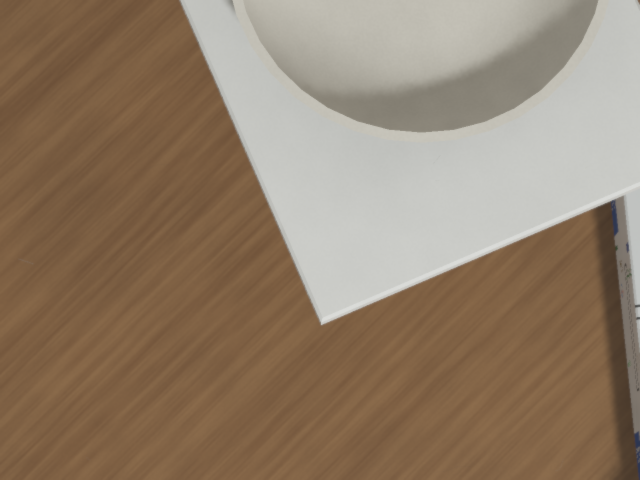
1. I'm wondering how far the surface at x=545, y=237 is from the surface at x=394, y=142.
A. 434mm
B. 254mm
C. 149mm
D. 87mm
B. 254mm
2. I'm wondering how far the surface at x=383, y=201 is from the surface at x=464, y=67.
A. 91mm
B. 47mm
B. 47mm
3. I'm wondering how far the surface at x=505, y=148 is from the surface at x=510, y=234.
A. 94mm
B. 50mm
C. 14mm
D. 26mm
D. 26mm
4. camera to the surface at x=464, y=67 distance pls
A. 379mm
B. 741mm
C. 99mm
D. 194mm
B. 741mm
5. Would you say the surface at x=545, y=237 is behind the surface at x=281, y=102, depth-wise, from the camera's view?
A. No
B. Yes
B. Yes
6. depth from camera for the surface at x=505, y=148
A. 742mm
B. 1056mm
A. 742mm
7. How far from the camera would you say the surface at x=394, y=142 is?
A. 2663mm
B. 742mm
C. 1136mm
D. 1739mm
B. 742mm
8. Can you tell how far the surface at x=510, y=234 is from the camera?
A. 738mm
B. 468mm
A. 738mm
